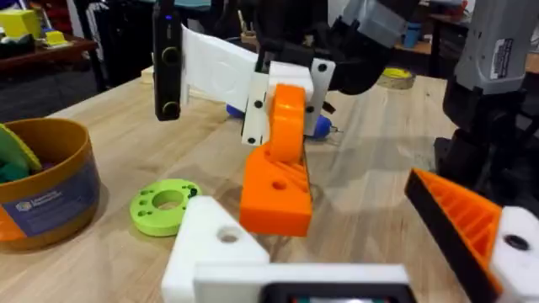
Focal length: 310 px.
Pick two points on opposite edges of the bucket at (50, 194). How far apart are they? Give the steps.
True size ~ 15.4 cm
Edge pixels: (50, 118), (50, 244)
Apparent size = 244 - 118 = 126 px
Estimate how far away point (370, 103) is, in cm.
70.1
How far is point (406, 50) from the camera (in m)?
2.28
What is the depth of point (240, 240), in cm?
12.6
